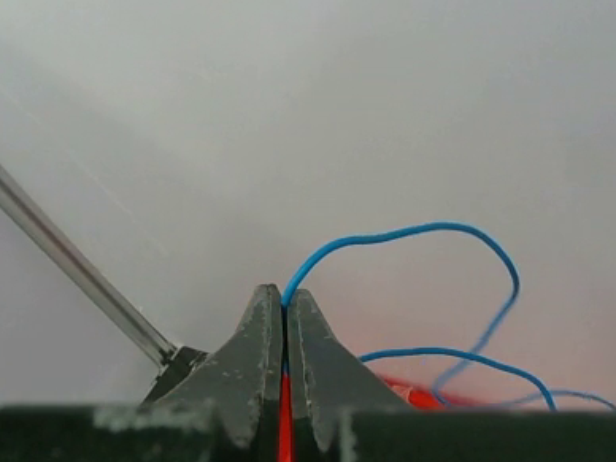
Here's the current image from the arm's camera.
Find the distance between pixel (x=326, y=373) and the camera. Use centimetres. 9.2 centimetres
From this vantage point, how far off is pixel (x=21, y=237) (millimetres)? 808 millimetres
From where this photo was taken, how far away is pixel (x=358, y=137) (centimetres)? 39.3 centimetres
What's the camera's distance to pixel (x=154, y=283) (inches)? 31.1 inches
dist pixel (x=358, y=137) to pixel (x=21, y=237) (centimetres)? 58.7 centimetres
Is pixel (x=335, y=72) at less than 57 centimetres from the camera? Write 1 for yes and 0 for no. 1
